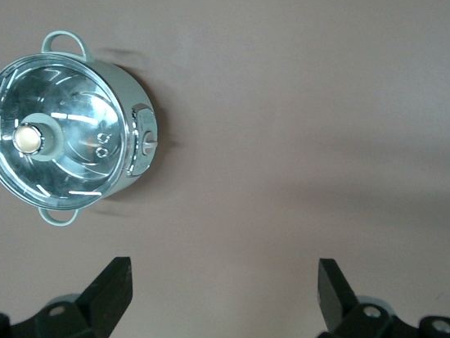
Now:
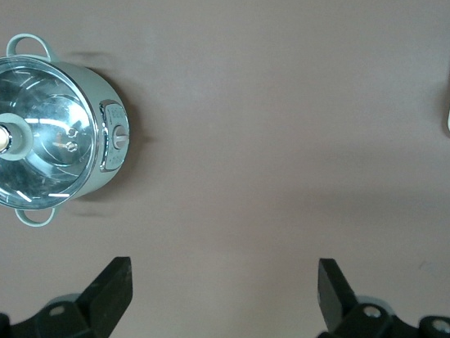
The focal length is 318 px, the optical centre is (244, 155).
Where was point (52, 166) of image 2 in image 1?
[79, 165]
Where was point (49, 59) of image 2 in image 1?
[84, 58]
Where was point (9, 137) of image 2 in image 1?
[41, 138]
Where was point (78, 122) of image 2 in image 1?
[105, 119]
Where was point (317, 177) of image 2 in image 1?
[343, 198]
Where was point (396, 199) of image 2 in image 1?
[421, 228]
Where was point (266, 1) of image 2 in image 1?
[310, 13]
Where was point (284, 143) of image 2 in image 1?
[312, 161]
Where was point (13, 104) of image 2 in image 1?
[41, 99]
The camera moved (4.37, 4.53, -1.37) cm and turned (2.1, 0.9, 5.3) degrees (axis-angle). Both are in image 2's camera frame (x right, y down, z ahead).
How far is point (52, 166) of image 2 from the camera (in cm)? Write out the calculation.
Same point in image 1: (79, 165)
Lens distortion: small
With the camera's turn undone = (79, 165) rotated by (-2.1, -0.9, -5.3) degrees = (74, 192)
Disparity in y = 192 - 166 = 26 px
Pixels from centre = 192 - 155 = 37 px
Depth = (focal length * move down - pixels from centre * move ahead) / disparity = (318 * 4.53 - 37 * (-1.37)) / 26 = (1440.54 - (-50.69)) / 26 = 1491.23 / 26 = 57.4 cm
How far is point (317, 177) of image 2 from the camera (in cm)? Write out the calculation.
Same point in image 1: (343, 198)
Lens distortion: small
With the camera's turn undone = (343, 198) rotated by (-2.1, -0.9, -5.3) degrees = (342, 201)
Disparity in x = 342 - 317 = 25 px
Pixels from centre = 342 - 244 = 98 px
Depth = (focal length * move right - pixels from centre * move ahead) / disparity = (318 * 4.37 - 98 * (-1.37)) / 25 = (1389.66 - (-134.26)) / 25 = 1523.92 / 25 = 61.0 cm
